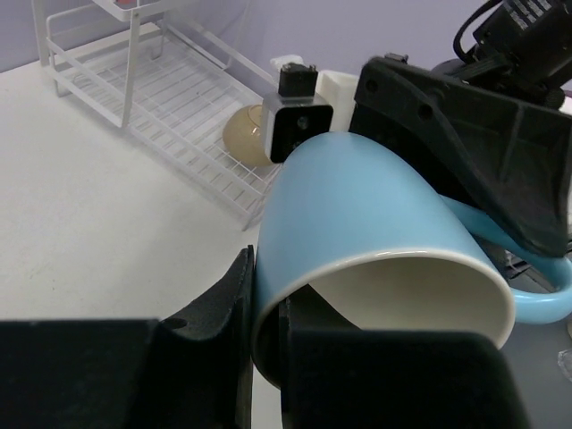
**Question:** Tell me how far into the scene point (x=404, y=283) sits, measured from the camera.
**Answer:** 15.0 centimetres.

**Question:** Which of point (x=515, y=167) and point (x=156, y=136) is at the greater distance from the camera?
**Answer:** Point (x=156, y=136).

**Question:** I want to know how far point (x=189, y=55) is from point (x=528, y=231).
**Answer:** 80.1 centimetres.

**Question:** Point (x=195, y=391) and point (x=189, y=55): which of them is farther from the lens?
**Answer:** Point (x=189, y=55).

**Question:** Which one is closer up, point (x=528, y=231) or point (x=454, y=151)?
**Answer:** Point (x=528, y=231).

